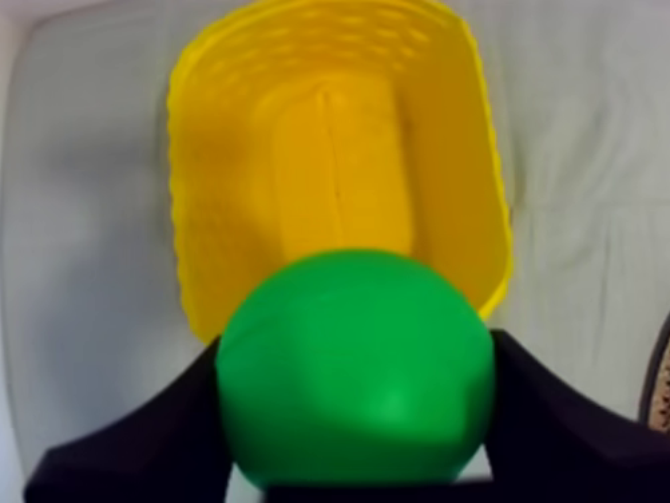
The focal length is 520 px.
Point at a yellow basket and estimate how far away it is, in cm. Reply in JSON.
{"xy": [332, 150], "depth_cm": 39.4}
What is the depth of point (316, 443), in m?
0.099
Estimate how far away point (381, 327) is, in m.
0.103
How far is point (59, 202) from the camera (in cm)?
40.4
